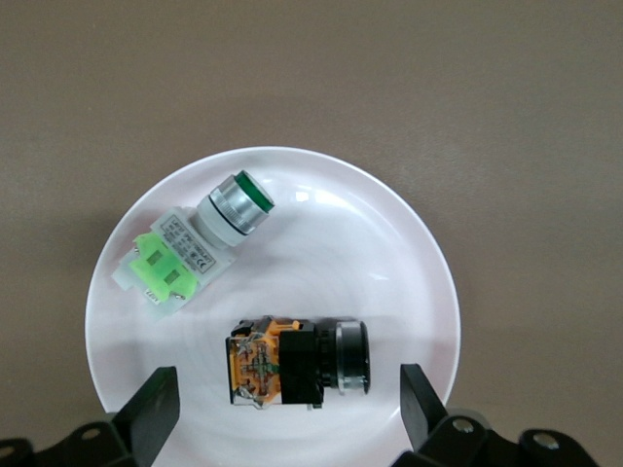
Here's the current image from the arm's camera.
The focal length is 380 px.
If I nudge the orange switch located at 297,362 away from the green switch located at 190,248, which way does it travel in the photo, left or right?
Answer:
Right.
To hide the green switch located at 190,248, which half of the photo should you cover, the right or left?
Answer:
Left.
